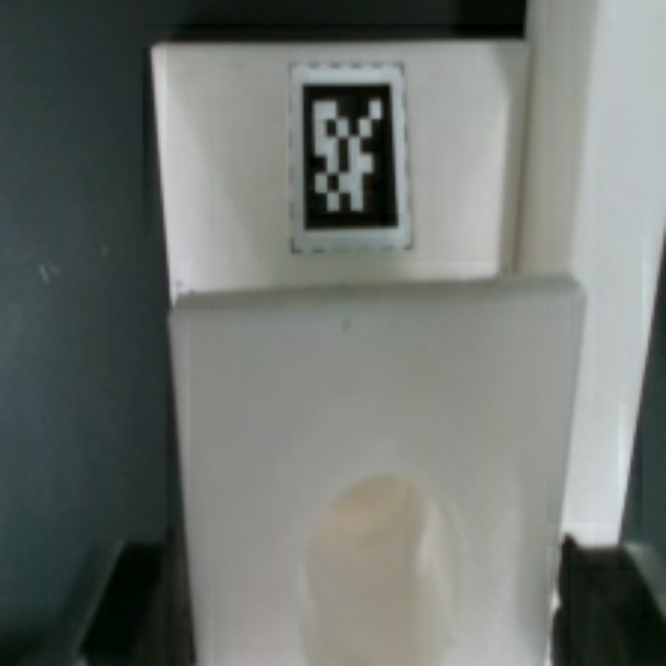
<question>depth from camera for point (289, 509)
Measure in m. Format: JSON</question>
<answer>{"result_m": 0.062}</answer>
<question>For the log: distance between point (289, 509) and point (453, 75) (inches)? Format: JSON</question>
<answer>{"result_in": 2.9}</answer>
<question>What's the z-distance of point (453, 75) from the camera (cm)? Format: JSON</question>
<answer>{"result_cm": 10.8}</answer>
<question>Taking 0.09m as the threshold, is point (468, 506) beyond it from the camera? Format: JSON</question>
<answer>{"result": false}</answer>
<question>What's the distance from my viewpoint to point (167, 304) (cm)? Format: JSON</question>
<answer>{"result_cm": 12.2}</answer>
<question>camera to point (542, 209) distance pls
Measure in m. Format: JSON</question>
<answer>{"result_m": 0.105}</answer>
